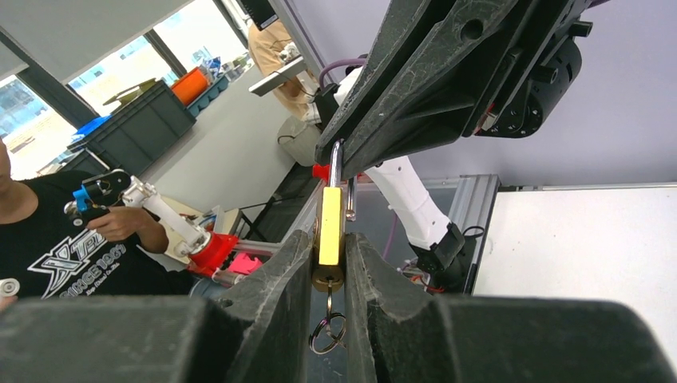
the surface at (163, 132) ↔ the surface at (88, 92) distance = 21.6 inches
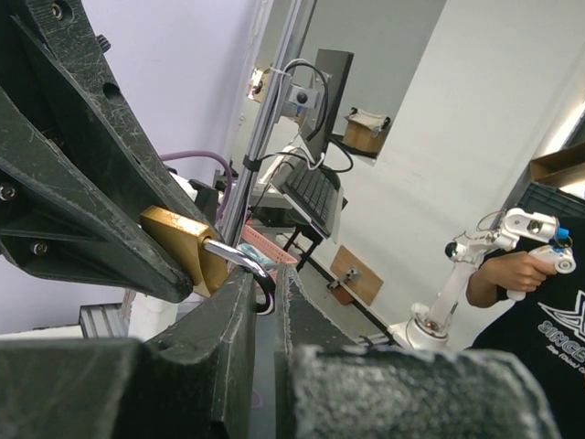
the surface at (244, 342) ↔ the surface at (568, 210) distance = 88.2 inches
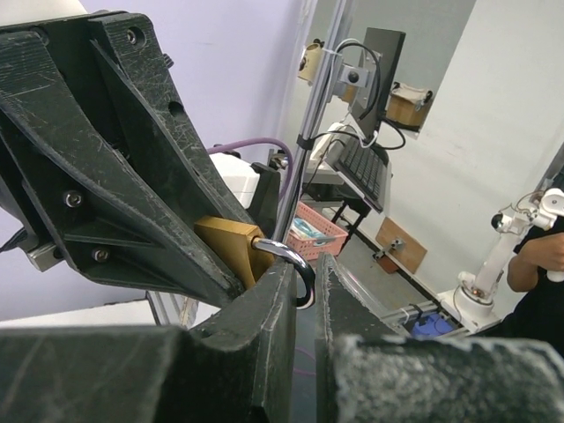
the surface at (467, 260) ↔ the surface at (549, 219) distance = 65.5 inches
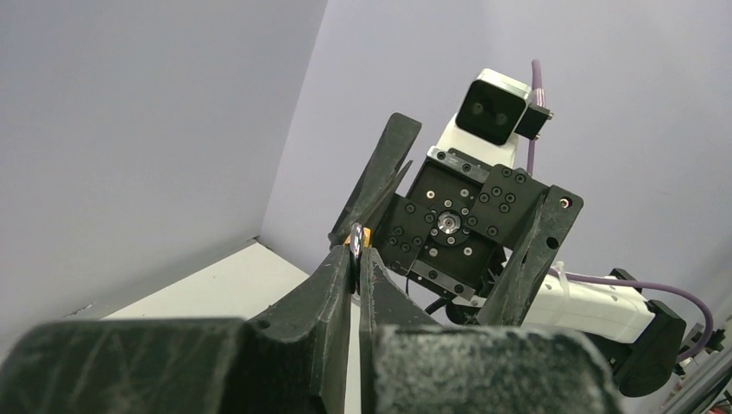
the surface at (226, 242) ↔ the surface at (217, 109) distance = 15.1 inches
